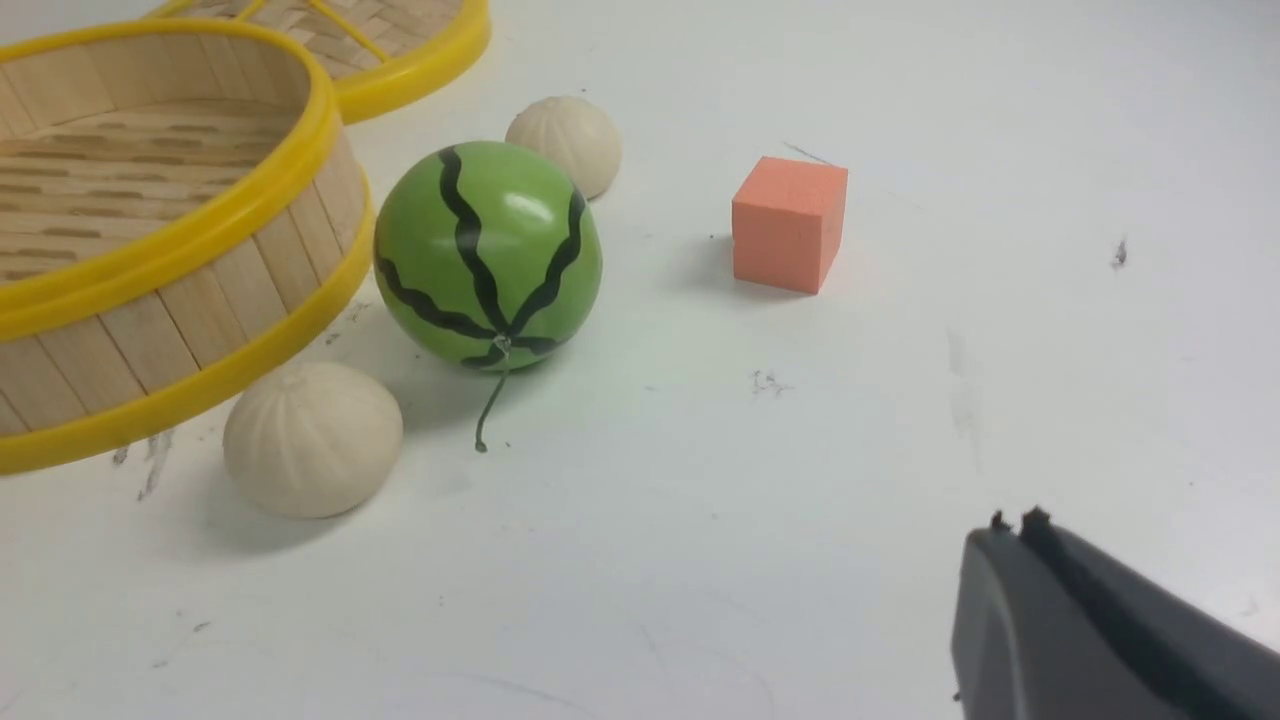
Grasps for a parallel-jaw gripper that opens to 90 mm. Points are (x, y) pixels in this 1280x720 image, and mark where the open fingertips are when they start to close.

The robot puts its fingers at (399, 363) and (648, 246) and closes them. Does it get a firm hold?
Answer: No

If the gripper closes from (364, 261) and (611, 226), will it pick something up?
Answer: Yes

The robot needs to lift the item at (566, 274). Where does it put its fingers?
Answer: [[354, 267], [621, 245]]

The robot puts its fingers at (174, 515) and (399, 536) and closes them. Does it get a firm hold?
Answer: No

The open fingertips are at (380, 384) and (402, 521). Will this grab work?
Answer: No

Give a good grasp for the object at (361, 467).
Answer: [[217, 457], [428, 477]]

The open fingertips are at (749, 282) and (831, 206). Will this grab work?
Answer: Yes

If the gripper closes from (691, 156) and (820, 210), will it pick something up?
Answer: No

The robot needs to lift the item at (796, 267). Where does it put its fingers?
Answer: [[722, 229], [864, 255]]

